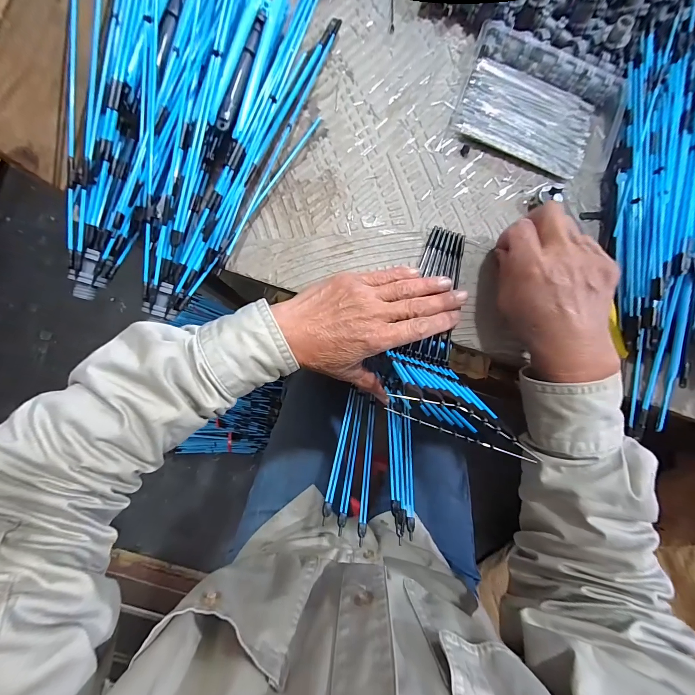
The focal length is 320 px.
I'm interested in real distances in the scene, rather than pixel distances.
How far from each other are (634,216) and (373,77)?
0.881ft

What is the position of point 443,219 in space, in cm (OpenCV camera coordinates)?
(8.9, -11.9, 29.4)

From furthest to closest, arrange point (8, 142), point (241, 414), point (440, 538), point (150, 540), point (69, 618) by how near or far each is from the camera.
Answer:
point (150, 540), point (241, 414), point (440, 538), point (8, 142), point (69, 618)

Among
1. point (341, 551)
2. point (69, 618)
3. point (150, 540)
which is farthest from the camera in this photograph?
point (150, 540)

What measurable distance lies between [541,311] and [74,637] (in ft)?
1.113

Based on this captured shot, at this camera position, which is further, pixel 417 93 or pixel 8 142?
pixel 417 93

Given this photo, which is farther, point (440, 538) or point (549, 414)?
point (440, 538)

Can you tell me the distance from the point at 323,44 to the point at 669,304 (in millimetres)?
385

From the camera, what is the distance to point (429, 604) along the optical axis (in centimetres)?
24.6

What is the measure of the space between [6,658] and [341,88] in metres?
0.439

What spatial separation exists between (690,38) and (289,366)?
47.3 cm

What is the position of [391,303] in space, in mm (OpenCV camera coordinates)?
(37, -37, 263)

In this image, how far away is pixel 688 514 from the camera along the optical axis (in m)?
0.516

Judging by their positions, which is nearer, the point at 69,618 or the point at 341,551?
the point at 69,618

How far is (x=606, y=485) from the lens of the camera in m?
0.226

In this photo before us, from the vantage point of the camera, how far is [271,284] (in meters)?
0.278

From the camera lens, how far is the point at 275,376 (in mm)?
252

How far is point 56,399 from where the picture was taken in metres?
0.202

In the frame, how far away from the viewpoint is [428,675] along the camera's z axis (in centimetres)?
17.8

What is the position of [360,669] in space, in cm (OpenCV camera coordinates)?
(0.7, 16.9, 16.6)

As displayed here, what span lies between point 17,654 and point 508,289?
35.5cm

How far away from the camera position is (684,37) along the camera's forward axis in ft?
0.945

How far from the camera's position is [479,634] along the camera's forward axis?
0.750ft
